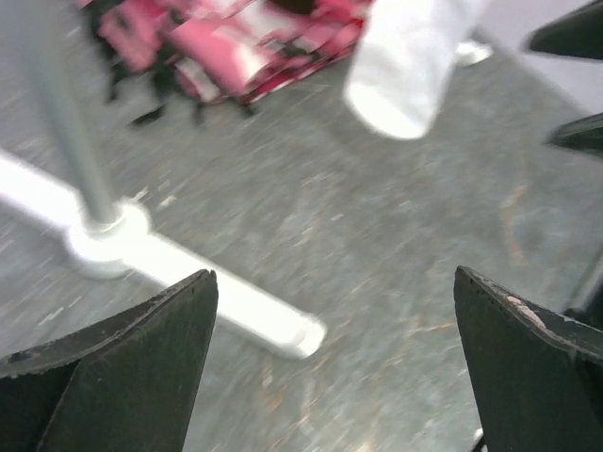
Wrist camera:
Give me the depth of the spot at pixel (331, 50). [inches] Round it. 20 in from the camera.
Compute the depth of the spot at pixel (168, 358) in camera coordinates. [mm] It's roughly 108 mm from the lens.
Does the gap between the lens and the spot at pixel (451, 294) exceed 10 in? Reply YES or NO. YES.
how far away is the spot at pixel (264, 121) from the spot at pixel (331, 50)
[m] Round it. About 0.14 m.
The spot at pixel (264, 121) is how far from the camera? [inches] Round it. Approximately 18 in.
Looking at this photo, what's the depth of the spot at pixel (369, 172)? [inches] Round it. About 17 in.
